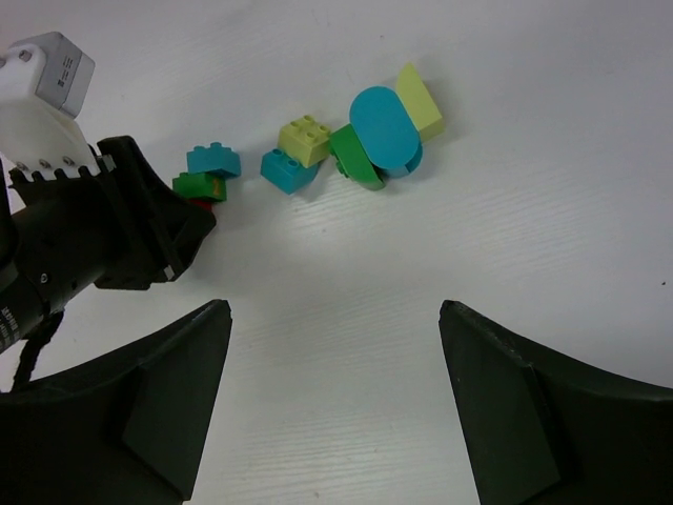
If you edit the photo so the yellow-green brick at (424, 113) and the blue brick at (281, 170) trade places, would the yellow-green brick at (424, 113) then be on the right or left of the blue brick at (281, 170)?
Left
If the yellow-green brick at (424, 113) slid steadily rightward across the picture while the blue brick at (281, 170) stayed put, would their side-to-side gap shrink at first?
No
